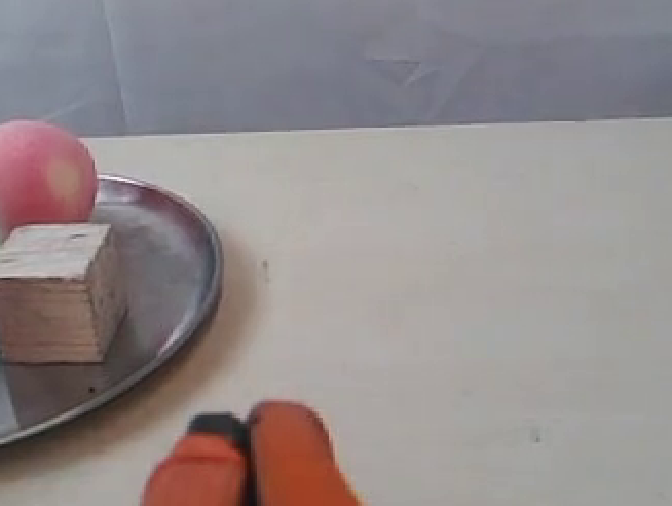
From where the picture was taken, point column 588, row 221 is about 0.581 m away.
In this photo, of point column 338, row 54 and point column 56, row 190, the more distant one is point column 338, row 54.
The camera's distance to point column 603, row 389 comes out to 0.453 m.
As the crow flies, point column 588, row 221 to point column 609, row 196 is 0.034 m.
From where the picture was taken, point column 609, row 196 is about 0.606 m away.
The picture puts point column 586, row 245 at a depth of 0.559 m.
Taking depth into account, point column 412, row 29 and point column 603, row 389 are 0.412 m apart.
